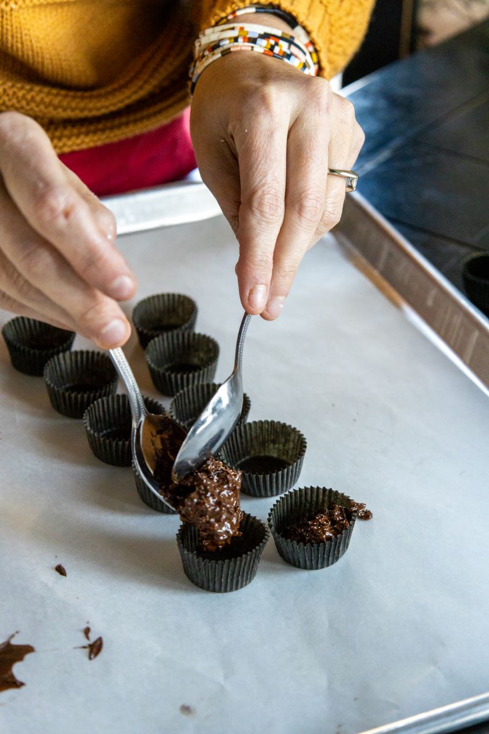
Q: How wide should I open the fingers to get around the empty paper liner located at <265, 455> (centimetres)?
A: 4.1 centimetres
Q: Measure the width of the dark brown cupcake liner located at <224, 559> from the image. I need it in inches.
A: 1.5 inches
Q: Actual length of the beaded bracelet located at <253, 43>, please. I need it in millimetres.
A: 61 millimetres
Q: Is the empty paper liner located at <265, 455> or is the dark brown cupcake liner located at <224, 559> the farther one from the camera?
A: the empty paper liner
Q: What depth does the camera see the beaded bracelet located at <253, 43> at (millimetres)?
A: 601 millimetres
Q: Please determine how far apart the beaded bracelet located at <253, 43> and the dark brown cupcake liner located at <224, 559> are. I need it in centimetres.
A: 25.8 centimetres
